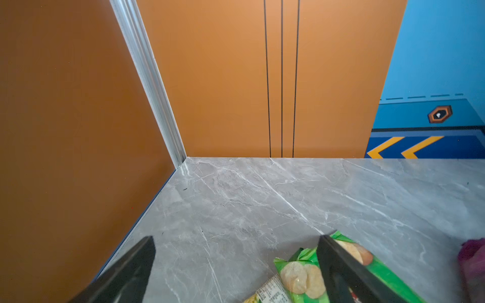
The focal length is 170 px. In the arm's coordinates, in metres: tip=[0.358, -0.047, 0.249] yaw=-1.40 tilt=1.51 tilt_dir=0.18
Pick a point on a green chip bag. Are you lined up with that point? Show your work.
Green chip bag: pixel (300, 274)
Going straight down, the gripper lands: below the picture
Gap right in the picture ≈ 0.076 m
Gap up in the picture ≈ 0.068 m
Picture right, in the arm's axes = (cos(yaw), sin(yaw)) = (cos(-1.40), sin(-1.40)) = (0.170, -0.985)
Picture up, in the arm's axes = (-sin(yaw), cos(yaw)) = (0.985, 0.170)
Move = gap right · picture right + gap up · picture up = 0.076 · (0.170, -0.985) + 0.068 · (0.985, 0.170) = (0.080, -0.063) m
New position = tip + move = (0.358, -0.047) + (0.080, -0.063) = (0.438, -0.110) m
Length of the move = √(0.080² + (-0.063)²) = 0.102 m
Lined up (within 0.02 m)? 0.102 ≥ 0.02, so no
